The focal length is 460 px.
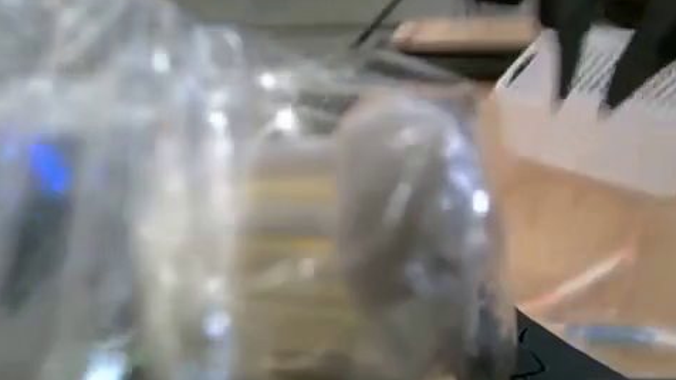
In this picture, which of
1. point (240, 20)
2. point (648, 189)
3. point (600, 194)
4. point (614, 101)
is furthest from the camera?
point (240, 20)

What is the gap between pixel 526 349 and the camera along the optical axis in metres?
0.064

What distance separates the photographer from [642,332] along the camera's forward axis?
325 millimetres

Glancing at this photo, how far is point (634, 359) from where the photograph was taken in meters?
0.315

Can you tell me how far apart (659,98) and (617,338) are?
0.878 feet

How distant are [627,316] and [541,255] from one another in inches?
3.42

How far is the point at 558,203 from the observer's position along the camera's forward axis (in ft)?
1.436

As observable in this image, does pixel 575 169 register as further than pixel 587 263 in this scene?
Yes

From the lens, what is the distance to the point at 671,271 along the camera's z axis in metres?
0.351

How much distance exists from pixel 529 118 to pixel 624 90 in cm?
25.6

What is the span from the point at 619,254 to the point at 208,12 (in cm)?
398.6

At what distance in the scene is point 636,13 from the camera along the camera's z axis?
22.6 cm

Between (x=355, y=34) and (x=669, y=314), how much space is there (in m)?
2.659

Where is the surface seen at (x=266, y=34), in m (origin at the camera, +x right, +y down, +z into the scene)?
(-0.467, -1.036, 3.153)

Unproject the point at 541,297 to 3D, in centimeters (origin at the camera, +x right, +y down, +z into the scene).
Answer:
(17.4, 9.2, 37.4)

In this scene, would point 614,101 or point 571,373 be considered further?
point 614,101

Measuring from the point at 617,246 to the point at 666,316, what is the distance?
0.075 meters

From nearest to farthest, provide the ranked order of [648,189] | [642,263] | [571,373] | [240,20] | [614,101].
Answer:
1. [571,373]
2. [614,101]
3. [642,263]
4. [648,189]
5. [240,20]

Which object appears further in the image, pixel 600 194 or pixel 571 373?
pixel 600 194

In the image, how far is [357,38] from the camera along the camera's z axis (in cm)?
273.5

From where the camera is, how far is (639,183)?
0.395m

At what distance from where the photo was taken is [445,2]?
2.763m

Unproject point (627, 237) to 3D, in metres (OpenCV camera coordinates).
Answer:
(0.260, 0.043, 0.386)
